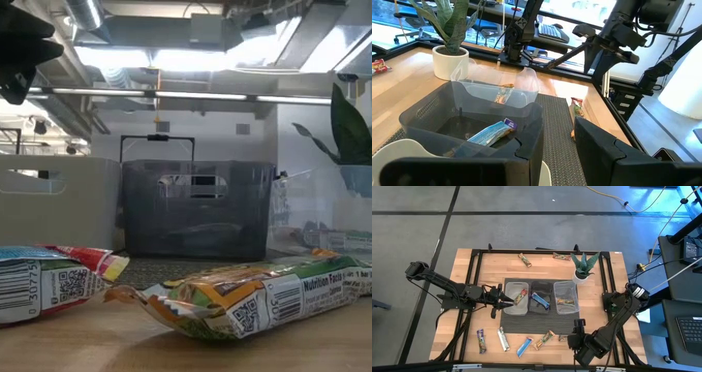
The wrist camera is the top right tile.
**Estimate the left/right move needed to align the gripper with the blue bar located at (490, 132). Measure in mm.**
Best guess: 100 millimeters left.

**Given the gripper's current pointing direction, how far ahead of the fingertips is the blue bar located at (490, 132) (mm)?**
173 millimeters in the pointing direction.

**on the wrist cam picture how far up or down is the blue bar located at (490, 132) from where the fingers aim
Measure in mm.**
That's 119 millimeters down, gripper frame.

